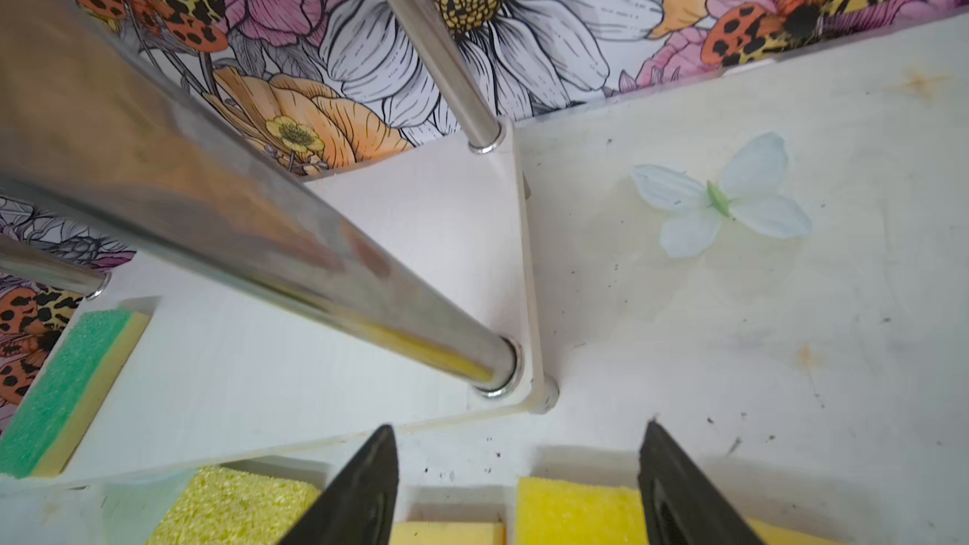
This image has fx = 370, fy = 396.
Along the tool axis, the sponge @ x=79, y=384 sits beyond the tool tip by 0.15 m.
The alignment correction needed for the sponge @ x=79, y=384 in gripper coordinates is 0.34 m left and 0.14 m down.
